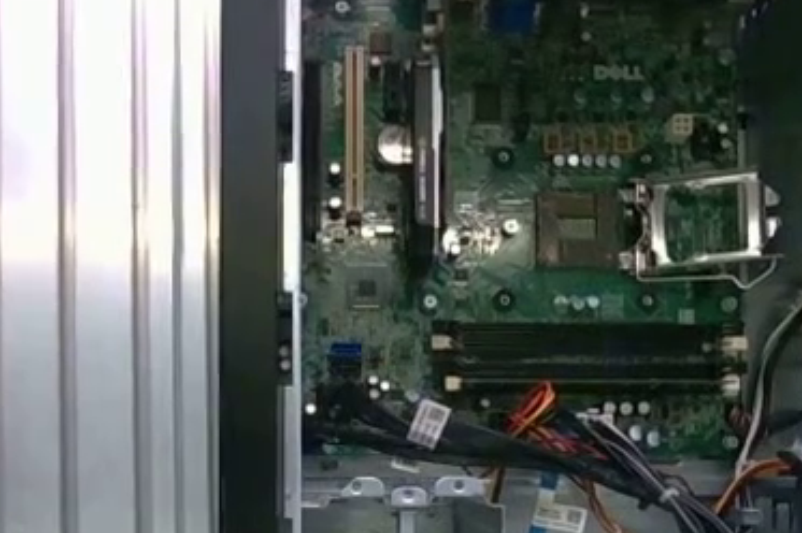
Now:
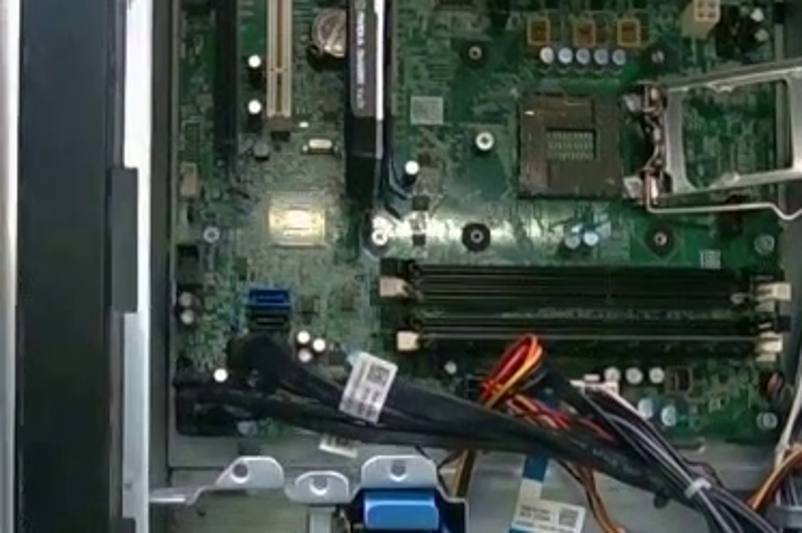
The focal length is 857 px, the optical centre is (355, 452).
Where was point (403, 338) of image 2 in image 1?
[449, 381]
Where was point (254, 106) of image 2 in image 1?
[335, 202]
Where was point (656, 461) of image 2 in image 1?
[638, 475]
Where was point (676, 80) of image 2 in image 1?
[659, 178]
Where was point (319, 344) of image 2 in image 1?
[384, 385]
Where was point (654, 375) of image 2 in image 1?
[642, 407]
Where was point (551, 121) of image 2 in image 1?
[562, 210]
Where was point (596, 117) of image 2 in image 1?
[597, 206]
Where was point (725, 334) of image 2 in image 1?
[696, 376]
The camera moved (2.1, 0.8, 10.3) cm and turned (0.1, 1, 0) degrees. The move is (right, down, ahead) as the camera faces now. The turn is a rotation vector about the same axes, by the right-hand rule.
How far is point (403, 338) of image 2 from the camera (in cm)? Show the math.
Same point in image 1: (449, 381)
Lens distortion: small
With the camera's turn undone = (449, 381) rotated by (-0.1, -1, 0) degrees = (434, 383)
Disparity in y = 383 − 338 = 45 px
Pixels from centre = 383 − 452 = -69 px
Depth = (focal length × move down − pixels from centre × move ahead) ÷ disparity = (857 × 0.8 − (-69) × 10.3) ÷ 45 = (685.6 − (-710.7)) ÷ 45 = 1396.3 ÷ 45 = 31.0 cm
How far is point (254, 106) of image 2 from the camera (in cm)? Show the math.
Same point in image 1: (335, 202)
Lens distortion: small
With the camera's turn undone = (335, 202) rotated by (-0.1, -1, 0) degrees = (320, 203)
Disparity in y = 203 − 106 = 97 px
Pixels from centre = 203 − 452 = -249 px
Depth = (focal length × move down − pixels from centre × move ahead) ÷ disparity = (857 × 0.8 − (-249) × 10.3) ÷ 97 = (685.6 − (-2564.7)) ÷ 97 = 3250.3 ÷ 97 = 33.5 cm
